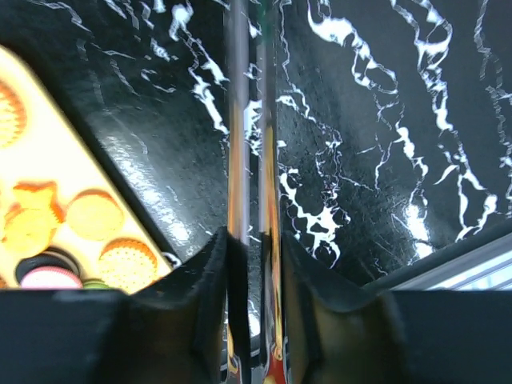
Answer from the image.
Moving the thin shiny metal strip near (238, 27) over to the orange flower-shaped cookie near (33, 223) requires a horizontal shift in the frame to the left.
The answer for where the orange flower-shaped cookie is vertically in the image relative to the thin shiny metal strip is down.
